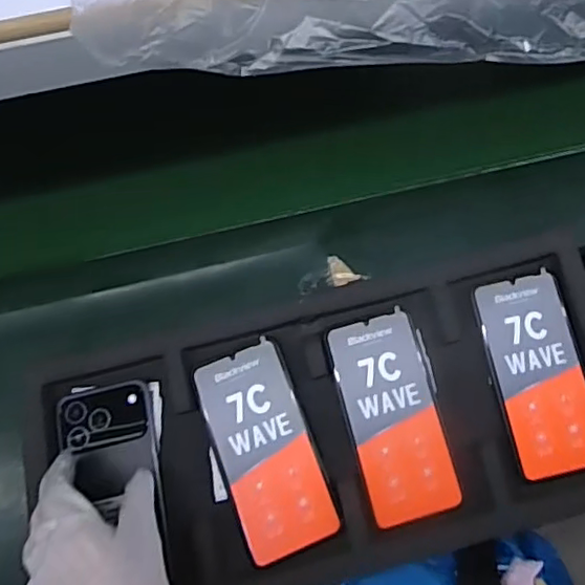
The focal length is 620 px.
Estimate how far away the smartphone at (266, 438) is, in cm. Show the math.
Edges: (231, 356), (299, 551)
Actual span parallel to the image plane ≈ 16.5 cm
Apparent span = √((299 - 231)² + (551 - 356)²) = 207 px
Distance = focal length × actual span / apparent span = 620 × 16.5 / 207 = 49.4 cm
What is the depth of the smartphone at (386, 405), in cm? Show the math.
Edges: (369, 319), (424, 518)
Actual span parallel to the image plane ≈ 16.7 cm
Apparent span = √((424 - 369)² + (518 - 319)²) = 206 px
Distance = focal length × actual span / apparent span = 620 × 16.7 / 206 = 50.3 cm
